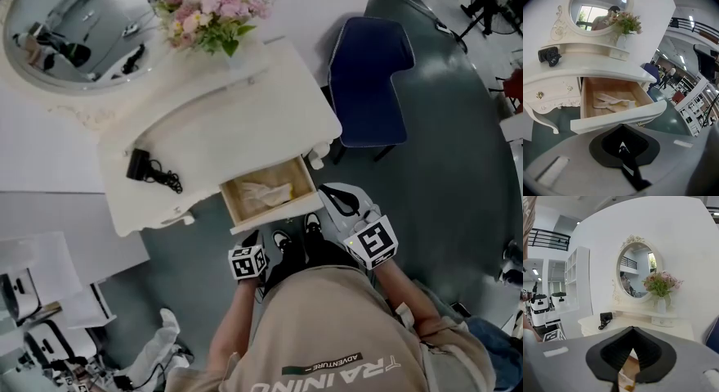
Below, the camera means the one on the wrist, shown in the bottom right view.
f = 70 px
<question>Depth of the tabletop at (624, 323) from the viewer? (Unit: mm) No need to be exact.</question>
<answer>611 mm</answer>
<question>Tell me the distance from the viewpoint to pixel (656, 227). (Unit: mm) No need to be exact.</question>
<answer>491 mm</answer>
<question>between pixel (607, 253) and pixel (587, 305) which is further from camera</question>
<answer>pixel (587, 305)</answer>
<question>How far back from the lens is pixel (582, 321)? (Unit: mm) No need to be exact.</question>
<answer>696 mm</answer>
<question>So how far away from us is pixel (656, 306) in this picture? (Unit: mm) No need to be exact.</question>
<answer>577 mm</answer>
